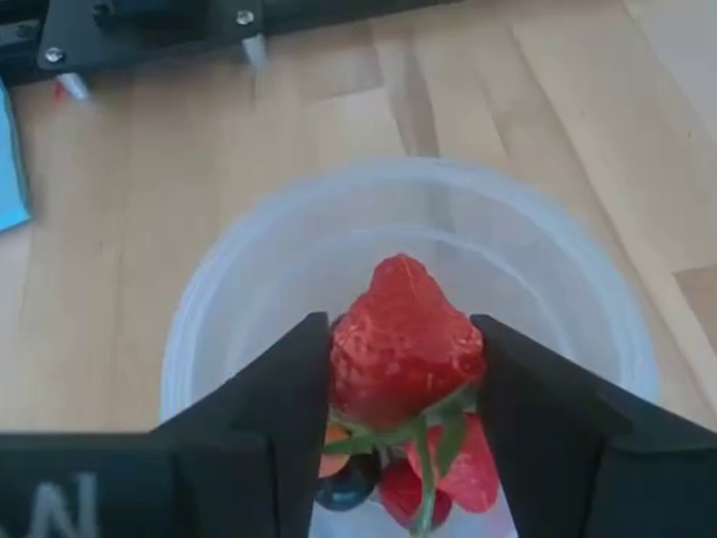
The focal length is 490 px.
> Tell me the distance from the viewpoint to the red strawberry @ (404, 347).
It's 9.1 cm away.
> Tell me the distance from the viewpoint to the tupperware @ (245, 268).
It's 13.5 cm away.
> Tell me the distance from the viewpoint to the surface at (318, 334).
It's 9.6 cm away.
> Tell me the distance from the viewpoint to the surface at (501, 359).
It's 9.0 cm away.
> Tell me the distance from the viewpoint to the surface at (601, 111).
It's 24.4 cm away.
